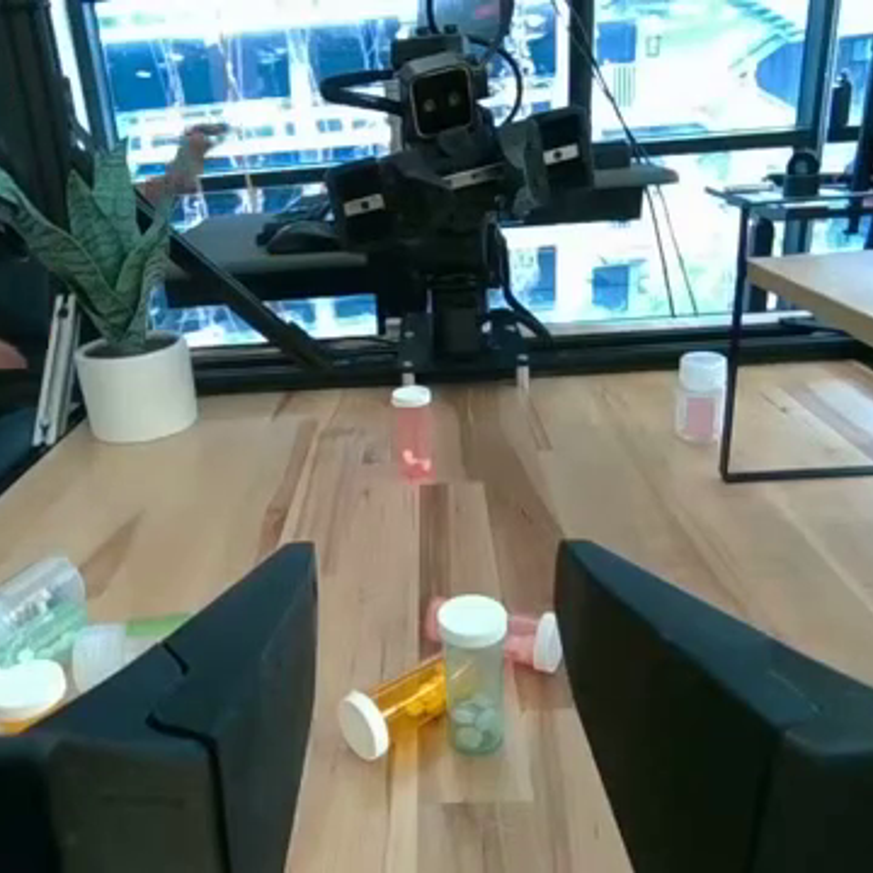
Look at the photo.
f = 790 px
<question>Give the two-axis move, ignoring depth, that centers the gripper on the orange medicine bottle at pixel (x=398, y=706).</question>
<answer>left: 2 mm and down: 163 mm</answer>
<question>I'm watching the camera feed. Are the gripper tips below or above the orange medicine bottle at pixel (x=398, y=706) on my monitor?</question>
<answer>above</answer>
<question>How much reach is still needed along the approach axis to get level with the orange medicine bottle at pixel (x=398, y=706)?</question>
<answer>171 mm</answer>
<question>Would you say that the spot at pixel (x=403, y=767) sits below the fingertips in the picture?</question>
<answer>yes</answer>
